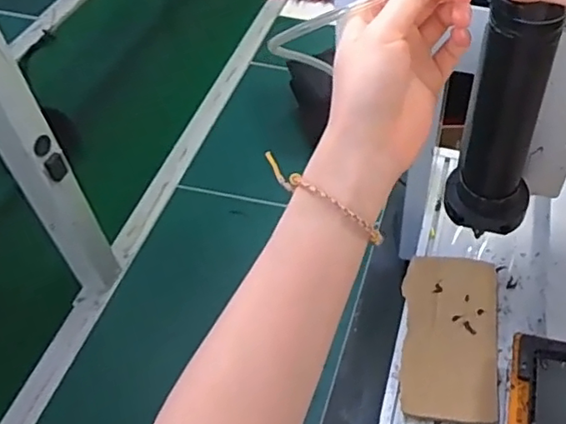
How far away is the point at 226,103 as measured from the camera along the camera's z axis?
1.272 m

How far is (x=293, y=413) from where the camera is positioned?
321 mm

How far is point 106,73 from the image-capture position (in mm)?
1534

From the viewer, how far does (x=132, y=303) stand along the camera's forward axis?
103.7 centimetres

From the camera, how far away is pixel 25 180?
2.619 feet

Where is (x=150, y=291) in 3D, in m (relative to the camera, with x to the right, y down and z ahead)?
(-0.199, 0.125, 1.064)

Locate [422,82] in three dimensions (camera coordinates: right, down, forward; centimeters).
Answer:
(8.6, -8.0, 34.3)

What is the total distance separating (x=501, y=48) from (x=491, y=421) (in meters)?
0.431

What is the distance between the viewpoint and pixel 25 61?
4.534 ft

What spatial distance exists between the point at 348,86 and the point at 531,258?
0.551 metres

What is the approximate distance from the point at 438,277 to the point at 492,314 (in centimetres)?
8.1

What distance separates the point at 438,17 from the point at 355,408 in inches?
24.28

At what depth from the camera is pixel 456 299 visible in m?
0.710

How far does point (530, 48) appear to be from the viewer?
0.389 metres

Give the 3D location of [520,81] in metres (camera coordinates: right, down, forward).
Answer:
(0.183, -0.100, 0.413)

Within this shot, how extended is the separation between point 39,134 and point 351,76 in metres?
0.536

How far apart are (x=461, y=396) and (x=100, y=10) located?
139.4 cm

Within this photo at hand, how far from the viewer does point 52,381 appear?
0.922m
